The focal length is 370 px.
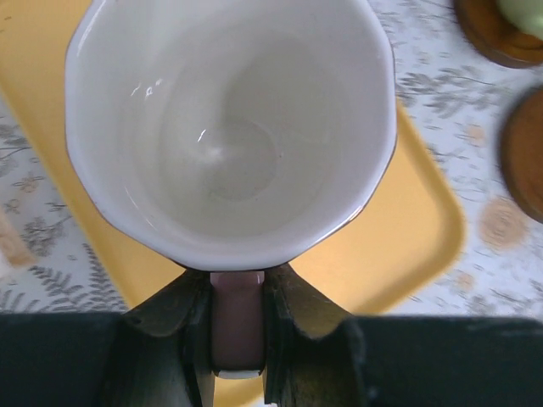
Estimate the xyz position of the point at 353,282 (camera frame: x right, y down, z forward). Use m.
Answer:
(0.056, 0.054, 0.253)

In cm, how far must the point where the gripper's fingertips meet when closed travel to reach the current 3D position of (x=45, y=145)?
16.1

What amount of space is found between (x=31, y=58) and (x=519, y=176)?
1.126 feet

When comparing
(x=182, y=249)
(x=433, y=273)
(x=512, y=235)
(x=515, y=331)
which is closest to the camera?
(x=515, y=331)

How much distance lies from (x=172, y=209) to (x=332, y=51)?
0.066 metres

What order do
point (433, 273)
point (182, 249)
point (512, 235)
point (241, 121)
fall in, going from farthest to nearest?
point (512, 235) > point (433, 273) > point (241, 121) > point (182, 249)

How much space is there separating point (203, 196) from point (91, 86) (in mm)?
54

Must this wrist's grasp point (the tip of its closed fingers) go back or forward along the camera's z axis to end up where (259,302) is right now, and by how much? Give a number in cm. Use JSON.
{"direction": "back", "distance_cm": 4.6}

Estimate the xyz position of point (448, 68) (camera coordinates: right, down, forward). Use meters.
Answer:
(0.131, -0.100, 0.278)

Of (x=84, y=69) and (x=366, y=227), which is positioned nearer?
(x=84, y=69)

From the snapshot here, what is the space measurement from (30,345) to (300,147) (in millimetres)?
103

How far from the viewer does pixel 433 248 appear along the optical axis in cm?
26.3

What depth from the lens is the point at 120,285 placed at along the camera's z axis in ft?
0.717

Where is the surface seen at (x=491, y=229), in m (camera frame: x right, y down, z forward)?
(0.161, 0.019, 0.275)

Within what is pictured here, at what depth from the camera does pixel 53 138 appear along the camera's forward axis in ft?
0.732

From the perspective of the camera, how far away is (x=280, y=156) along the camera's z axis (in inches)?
5.31

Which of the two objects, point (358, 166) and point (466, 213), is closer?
point (358, 166)

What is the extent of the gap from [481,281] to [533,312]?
0.047 m

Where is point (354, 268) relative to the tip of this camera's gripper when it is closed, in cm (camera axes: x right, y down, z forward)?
(6.8, 2.4, 10.6)

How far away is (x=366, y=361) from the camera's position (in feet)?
0.103

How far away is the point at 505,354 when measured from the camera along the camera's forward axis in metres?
0.033

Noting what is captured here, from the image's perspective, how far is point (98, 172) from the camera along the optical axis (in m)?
0.090

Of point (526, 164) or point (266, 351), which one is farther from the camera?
point (526, 164)

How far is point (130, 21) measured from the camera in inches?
3.80

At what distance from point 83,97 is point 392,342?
91 millimetres

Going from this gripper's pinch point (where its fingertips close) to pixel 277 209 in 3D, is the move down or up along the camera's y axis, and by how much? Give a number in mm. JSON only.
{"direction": "up", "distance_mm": 18}

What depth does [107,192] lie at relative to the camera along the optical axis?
0.291ft
